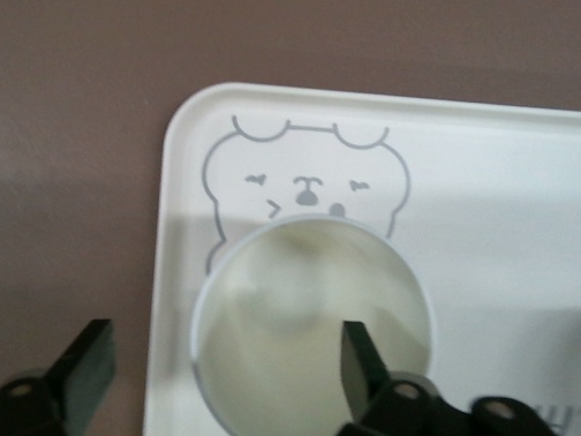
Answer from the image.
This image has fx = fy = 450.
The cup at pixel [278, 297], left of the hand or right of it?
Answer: right
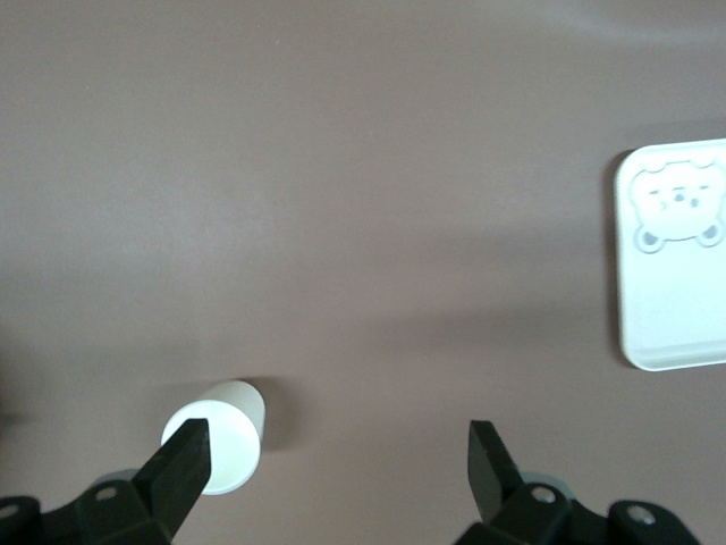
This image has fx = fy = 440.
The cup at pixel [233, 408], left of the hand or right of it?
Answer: left
